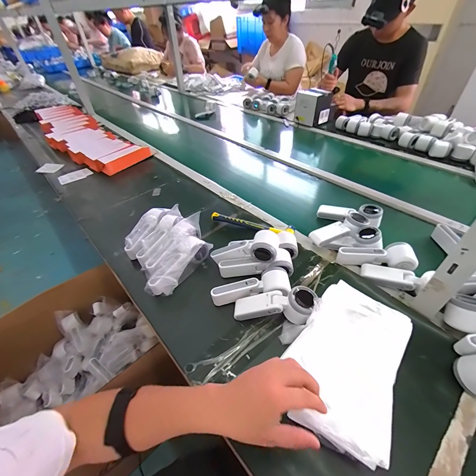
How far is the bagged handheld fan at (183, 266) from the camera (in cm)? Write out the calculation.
Edge pixels: (202, 240), (151, 294)
Physical size ≈ 17.6 cm
Size in the image = √((202 − 151)² + (294 − 240)²) = 74 px
Focal length ≈ 250 px
Depth = focal length × physical size ÷ size in the image = 250 × 17.6 ÷ 74 = 59.5 cm
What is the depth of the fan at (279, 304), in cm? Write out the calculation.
Edge pixels: (235, 302), (313, 307)
Physical size ≈ 15.6 cm
Size in the image = √((313 − 235)² + (307 − 302)²) = 78 px
Depth = focal length × physical size ÷ size in the image = 250 × 15.6 ÷ 78 = 50.0 cm
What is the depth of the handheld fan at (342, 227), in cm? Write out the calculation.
Edge pixels: (313, 243), (365, 216)
Physical size ≈ 15.3 cm
Size in the image = √((365 − 313)² + (243 − 216)²) = 59 px
Depth = focal length × physical size ÷ size in the image = 250 × 15.3 ÷ 59 = 64.8 cm
